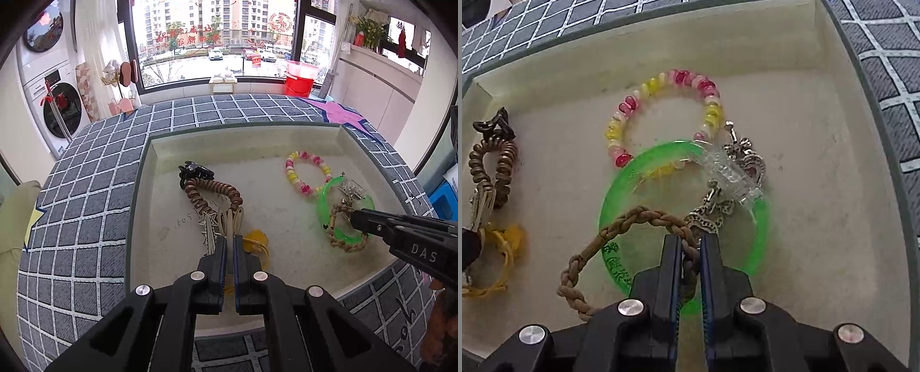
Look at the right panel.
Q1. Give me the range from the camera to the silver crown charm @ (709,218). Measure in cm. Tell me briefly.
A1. 14.2 centimetres.

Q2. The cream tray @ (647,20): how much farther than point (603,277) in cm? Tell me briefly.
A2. Around 4.1 centimetres deeper.

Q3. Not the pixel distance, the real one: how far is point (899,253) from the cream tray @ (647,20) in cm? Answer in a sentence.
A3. That's roughly 19.3 centimetres.

